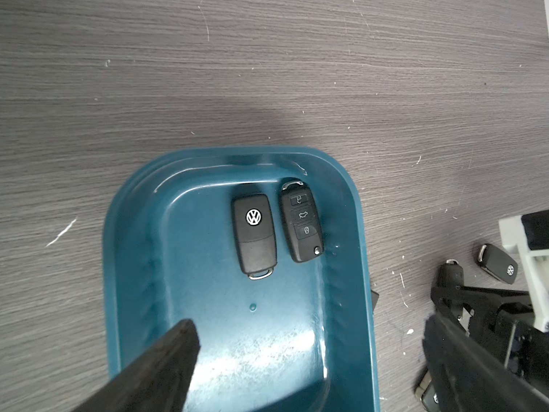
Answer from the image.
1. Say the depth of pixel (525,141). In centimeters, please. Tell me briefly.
That's 33.9 cm.
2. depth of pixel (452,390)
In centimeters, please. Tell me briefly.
Close to 7.4 cm.
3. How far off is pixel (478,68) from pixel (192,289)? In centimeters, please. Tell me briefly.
They're about 45.5 cm apart.
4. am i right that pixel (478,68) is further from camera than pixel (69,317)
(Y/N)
Y.
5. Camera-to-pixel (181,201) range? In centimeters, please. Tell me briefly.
Pixel (181,201) sits about 21.1 cm away.
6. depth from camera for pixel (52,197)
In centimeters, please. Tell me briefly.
The camera is 19.8 cm from pixel (52,197).
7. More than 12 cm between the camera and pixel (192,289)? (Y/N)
Y.
